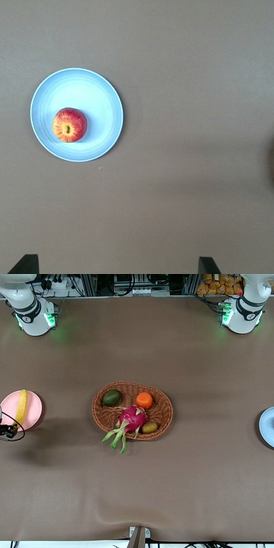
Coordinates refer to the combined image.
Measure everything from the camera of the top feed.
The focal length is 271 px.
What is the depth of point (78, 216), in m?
0.656
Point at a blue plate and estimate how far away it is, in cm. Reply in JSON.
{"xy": [99, 97], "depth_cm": 58.6}
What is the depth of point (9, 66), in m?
0.573
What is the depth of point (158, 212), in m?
0.661
